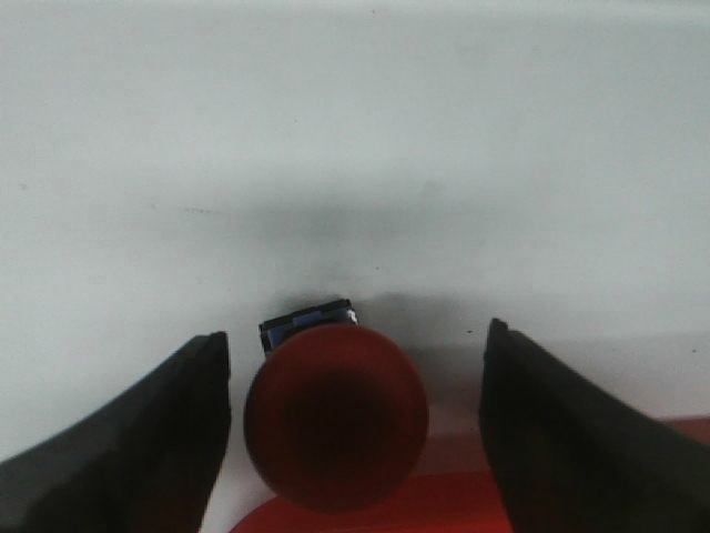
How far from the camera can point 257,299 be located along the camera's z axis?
18.9cm

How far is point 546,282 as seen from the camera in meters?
0.202

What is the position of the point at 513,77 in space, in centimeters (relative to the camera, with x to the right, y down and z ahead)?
(5.9, -6.2, 20.6)

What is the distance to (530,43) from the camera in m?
0.208

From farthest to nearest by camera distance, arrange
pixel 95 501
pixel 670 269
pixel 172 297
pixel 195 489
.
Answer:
1. pixel 670 269
2. pixel 172 297
3. pixel 195 489
4. pixel 95 501

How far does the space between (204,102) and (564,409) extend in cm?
15.5

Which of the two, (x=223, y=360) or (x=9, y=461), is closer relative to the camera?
(x=9, y=461)

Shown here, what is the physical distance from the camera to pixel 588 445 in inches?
3.04

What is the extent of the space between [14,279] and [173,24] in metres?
0.100

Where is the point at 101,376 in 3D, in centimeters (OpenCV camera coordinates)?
(-8.4, 4.4, 18.0)

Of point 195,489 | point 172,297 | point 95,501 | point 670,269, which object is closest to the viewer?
point 95,501

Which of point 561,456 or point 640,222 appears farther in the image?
point 640,222

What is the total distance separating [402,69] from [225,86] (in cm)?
6.4

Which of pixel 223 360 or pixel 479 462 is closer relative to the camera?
pixel 223 360

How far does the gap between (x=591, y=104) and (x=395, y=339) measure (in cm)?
11.7

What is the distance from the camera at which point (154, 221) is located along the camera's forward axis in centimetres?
18.5

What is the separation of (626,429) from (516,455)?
0.030m

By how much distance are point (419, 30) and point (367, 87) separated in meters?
0.029

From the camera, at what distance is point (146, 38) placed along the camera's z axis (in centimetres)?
18.9

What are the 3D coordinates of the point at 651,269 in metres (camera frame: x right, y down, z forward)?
(0.112, 0.010, 0.208)

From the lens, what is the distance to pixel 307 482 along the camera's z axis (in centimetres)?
11.1

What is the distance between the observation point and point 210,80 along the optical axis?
0.627 ft

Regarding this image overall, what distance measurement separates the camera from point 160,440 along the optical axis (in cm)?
8.4
